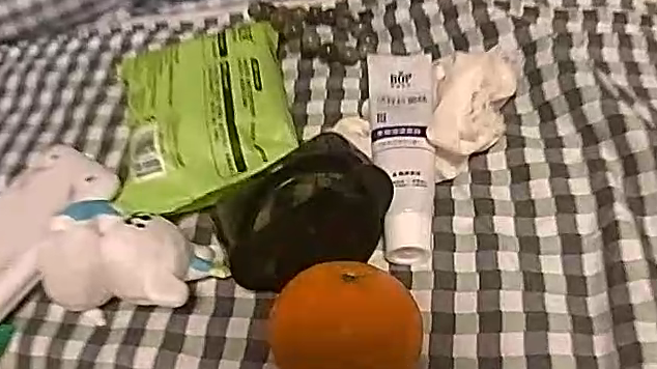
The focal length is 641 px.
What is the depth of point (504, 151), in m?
0.302
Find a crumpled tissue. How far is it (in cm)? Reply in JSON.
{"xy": [472, 102], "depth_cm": 27.6}
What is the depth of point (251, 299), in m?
0.271
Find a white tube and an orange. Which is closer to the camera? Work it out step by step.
White tube: pixel (407, 159), depth ≈ 28.1 cm
Orange: pixel (347, 333), depth ≈ 21.7 cm
Depths: 21.7 < 28.1
Closer: orange
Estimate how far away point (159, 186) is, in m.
0.292
